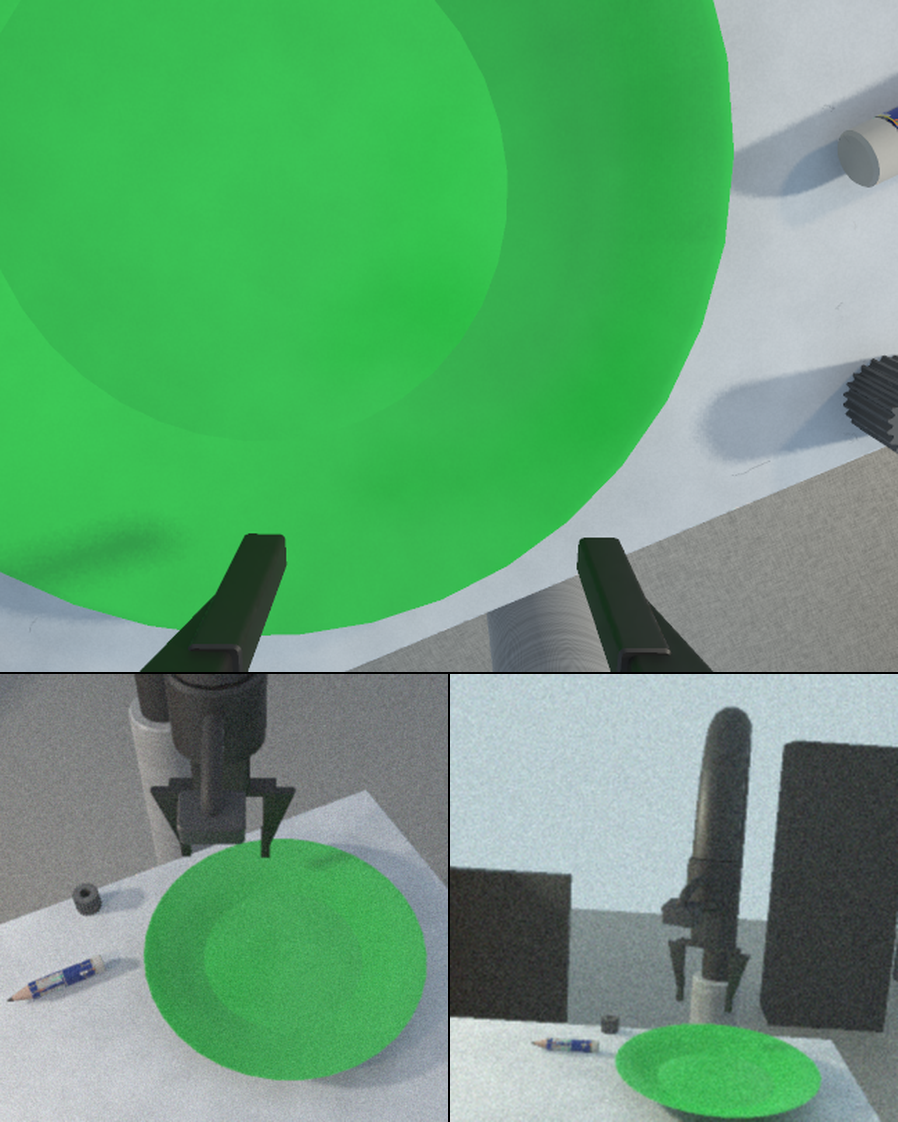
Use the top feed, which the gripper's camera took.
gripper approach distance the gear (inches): 2
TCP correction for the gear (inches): right: 5, up: 1
